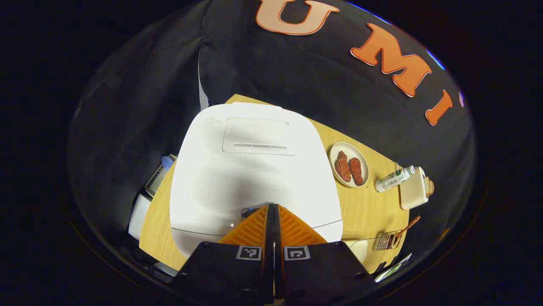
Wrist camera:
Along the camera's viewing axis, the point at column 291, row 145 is 9 inches out.
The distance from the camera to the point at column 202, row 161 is 7 inches.
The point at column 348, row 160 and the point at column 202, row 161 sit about 20 inches from each other.
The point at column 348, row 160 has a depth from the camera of 19 inches.
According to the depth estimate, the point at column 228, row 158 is 7 inches from the camera.
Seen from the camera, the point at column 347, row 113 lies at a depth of 20 inches.
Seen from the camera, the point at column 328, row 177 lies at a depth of 8 inches.
